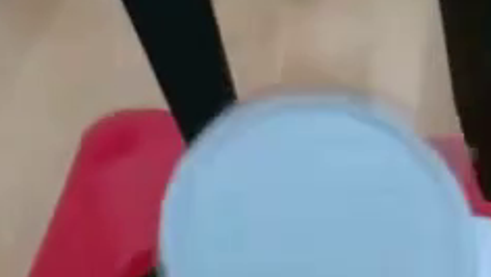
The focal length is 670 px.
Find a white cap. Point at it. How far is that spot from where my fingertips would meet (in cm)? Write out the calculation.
Where the fingertips would meet: pixel (275, 270), depth ≈ 10.9 cm
White cap: pixel (319, 238), depth ≈ 5.4 cm
Forward = object depth − fingertip depth = 5.4 − 10.9 = -5.5 cm
Right of the fingertips ≈ -0.2 cm
Down from the fingertips ≈ -1.2 cm
Distance = √(forward² + right² + down²) = √((-5.5)² + (-0.2)² + (-1.2)²) = 5.6 cm
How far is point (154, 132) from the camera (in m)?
0.244
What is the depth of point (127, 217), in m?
0.227
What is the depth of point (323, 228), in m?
0.055
